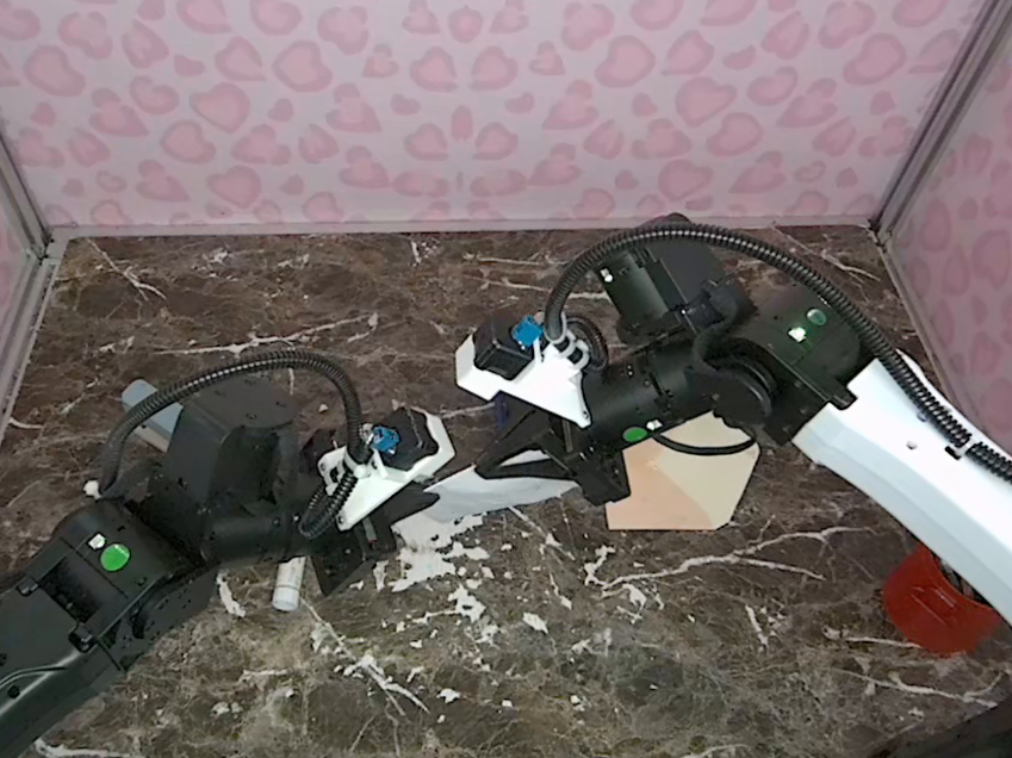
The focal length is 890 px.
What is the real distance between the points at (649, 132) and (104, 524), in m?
0.883
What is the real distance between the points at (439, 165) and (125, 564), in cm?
79.7
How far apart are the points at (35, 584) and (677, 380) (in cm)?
39.4
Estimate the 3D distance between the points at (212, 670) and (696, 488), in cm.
53.5
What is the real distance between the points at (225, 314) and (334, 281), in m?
0.147
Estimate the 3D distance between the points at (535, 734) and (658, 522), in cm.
25.9
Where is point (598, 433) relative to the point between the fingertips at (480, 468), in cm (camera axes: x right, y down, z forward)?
7.3, -3.7, -7.2
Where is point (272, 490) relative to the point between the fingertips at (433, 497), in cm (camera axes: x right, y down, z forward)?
-10.7, -2.7, -10.3
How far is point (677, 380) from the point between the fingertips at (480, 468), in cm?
17.0
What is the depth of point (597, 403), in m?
0.589
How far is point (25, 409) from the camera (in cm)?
105.2
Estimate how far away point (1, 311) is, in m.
1.204
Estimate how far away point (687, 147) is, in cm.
117.2
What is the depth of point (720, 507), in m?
0.954
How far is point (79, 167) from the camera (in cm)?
119.2
